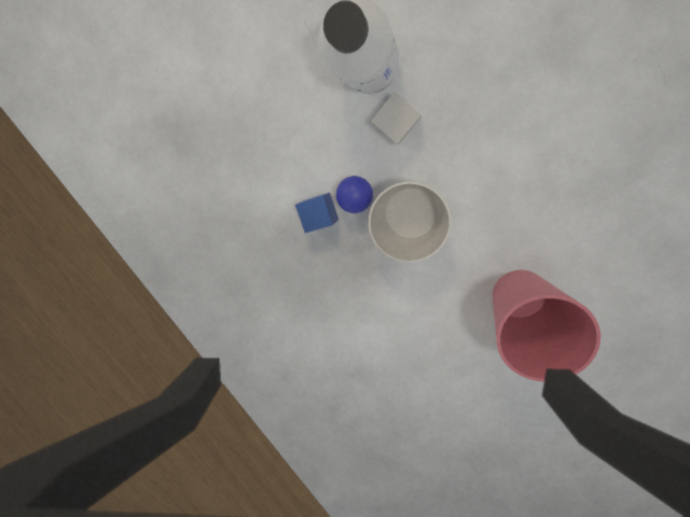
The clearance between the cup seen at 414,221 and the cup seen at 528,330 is 8cm.
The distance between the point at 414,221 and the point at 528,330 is 17cm.
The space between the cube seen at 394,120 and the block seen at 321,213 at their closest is 9cm.
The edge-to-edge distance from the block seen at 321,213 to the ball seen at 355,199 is 1cm.
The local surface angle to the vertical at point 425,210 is 90 deg.
